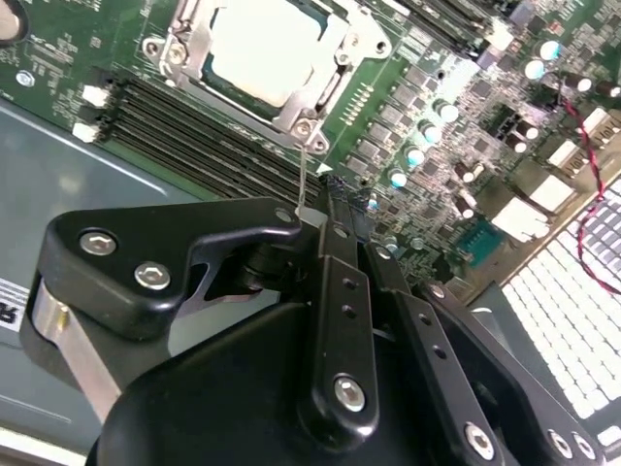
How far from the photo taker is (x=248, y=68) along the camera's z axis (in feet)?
0.59

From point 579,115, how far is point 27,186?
0.28 meters

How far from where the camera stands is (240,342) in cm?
7.2

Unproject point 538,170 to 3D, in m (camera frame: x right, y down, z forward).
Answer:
(0.114, -0.030, 0.190)

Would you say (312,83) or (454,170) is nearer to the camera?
(312,83)

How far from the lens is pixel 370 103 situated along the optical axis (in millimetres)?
193

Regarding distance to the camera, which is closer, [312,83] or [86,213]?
[86,213]

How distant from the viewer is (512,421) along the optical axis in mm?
84

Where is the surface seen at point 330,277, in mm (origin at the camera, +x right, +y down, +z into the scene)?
(5, 11, 91)

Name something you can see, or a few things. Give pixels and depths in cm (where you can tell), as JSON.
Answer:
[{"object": "thin wire lever", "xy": [303, 179]}, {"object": "small capacitors", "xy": [417, 156], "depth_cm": 19.7}]

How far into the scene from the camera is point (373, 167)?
20.7 centimetres

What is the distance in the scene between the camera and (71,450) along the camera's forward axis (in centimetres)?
24.8

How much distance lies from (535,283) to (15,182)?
0.26 meters

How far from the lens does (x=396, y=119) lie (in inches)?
7.47

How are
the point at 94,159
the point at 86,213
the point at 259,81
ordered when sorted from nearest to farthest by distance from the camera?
the point at 86,213, the point at 259,81, the point at 94,159

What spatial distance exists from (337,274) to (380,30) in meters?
0.13

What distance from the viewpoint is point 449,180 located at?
211 mm

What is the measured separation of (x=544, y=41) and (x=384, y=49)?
0.07 m
